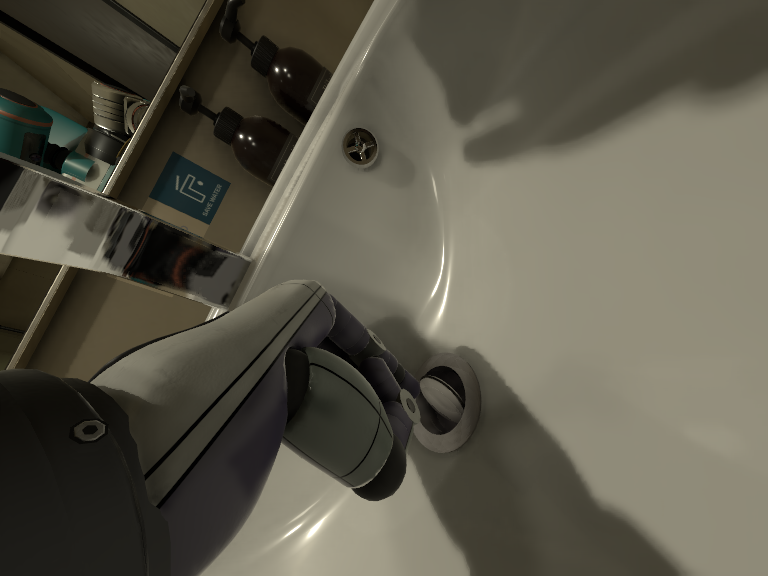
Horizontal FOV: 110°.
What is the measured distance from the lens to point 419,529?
0.153m

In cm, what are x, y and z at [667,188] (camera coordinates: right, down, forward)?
(11.2, -3.9, 10.7)

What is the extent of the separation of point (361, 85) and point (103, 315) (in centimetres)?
34.7

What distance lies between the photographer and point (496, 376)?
0.513 feet

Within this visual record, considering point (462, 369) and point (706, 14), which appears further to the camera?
point (462, 369)

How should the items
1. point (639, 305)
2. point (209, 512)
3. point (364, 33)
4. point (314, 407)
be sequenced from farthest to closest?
1. point (364, 33)
2. point (639, 305)
3. point (314, 407)
4. point (209, 512)

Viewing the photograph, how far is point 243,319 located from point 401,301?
0.148 metres

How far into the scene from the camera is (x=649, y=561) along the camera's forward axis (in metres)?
0.086

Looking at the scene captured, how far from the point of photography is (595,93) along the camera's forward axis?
12.5 centimetres

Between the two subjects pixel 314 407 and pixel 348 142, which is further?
pixel 348 142

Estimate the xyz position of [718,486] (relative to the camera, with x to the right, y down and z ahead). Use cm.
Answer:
(9.8, 5.8, 8.0)

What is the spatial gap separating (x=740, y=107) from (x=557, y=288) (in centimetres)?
8.4

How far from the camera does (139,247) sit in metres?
0.188

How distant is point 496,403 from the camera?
0.493ft

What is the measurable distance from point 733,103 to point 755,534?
12.9cm

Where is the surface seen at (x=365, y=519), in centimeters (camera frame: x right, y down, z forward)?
(-1.2, 15.3, 18.0)

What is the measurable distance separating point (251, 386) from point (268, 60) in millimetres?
353

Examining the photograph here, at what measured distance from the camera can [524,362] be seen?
0.477 ft

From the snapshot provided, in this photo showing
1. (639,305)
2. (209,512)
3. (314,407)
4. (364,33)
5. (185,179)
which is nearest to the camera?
(209,512)

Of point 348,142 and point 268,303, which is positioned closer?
point 268,303

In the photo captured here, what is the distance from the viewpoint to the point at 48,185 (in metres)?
0.144

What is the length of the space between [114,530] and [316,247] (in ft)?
0.570

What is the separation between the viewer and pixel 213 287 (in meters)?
0.214
